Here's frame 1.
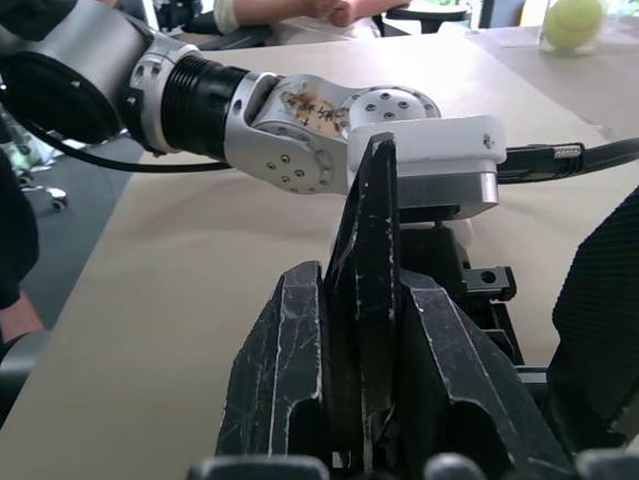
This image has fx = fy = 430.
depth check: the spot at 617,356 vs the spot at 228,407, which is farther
Between the spot at 617,356 and the spot at 228,407, the greater distance from the camera belongs to the spot at 617,356.
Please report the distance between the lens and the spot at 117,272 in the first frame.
The distance between the camera and the spot at 117,272 in the first frame comes out to 25.1cm.
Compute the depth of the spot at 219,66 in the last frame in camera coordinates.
The spot at 219,66 in the last frame has a depth from the camera of 23.6cm.
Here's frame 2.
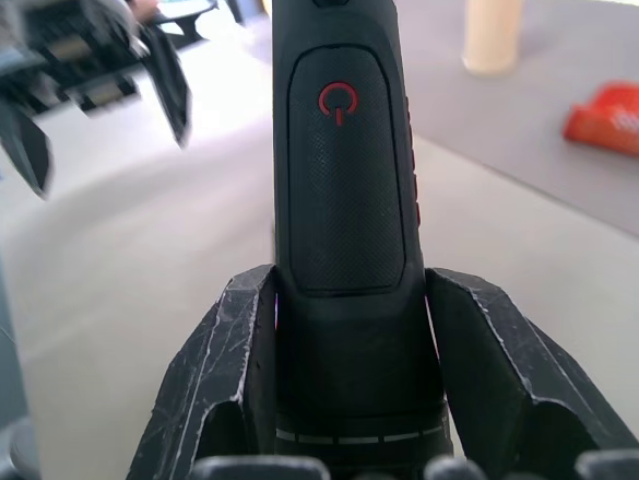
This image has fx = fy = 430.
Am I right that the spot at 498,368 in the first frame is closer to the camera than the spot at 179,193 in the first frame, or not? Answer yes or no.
yes
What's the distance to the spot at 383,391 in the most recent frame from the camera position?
The distance between the lens and the spot at 383,391 in the most recent frame is 8.3cm.
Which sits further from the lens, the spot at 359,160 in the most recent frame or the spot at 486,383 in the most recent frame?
Comparing the spot at 486,383 in the most recent frame with the spot at 359,160 in the most recent frame, the object at greater depth is the spot at 359,160 in the most recent frame.
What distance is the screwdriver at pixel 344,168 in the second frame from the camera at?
From where the picture was taken, the screwdriver at pixel 344,168 in the second frame is about 9.0cm away.
